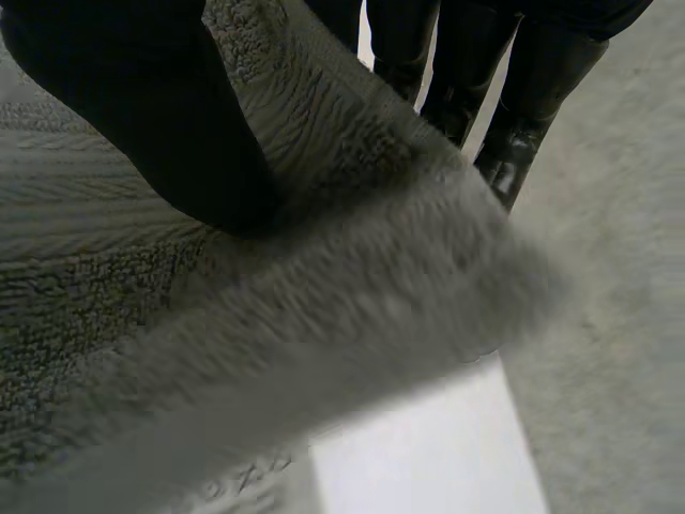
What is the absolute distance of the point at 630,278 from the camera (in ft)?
1.50

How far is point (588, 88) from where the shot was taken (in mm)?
478

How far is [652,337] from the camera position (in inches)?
17.57

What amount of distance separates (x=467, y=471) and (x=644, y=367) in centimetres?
22.6

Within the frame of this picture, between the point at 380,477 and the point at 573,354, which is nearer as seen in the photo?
the point at 380,477

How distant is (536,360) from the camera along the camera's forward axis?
0.51 metres

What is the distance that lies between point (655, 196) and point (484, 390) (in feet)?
0.92

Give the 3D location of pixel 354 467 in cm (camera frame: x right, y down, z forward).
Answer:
(1.2, 16.5, 32.3)

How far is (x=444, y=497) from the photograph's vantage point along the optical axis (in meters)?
0.38

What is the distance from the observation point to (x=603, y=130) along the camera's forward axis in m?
0.47

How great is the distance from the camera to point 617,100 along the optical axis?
46.2cm

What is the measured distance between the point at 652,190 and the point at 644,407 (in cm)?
23.4

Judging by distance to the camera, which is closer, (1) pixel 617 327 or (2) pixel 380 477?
(2) pixel 380 477

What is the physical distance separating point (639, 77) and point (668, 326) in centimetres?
26.7

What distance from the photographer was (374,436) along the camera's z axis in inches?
13.63

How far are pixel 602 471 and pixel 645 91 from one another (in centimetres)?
42.3

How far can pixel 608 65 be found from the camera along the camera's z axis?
46.7cm

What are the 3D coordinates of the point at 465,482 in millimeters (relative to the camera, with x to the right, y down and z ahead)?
(124, 225, 411)

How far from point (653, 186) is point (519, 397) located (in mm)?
285

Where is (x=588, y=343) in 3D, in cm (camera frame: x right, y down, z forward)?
(28.7, 10.3, 48.1)

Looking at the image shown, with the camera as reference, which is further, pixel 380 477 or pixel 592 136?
pixel 592 136
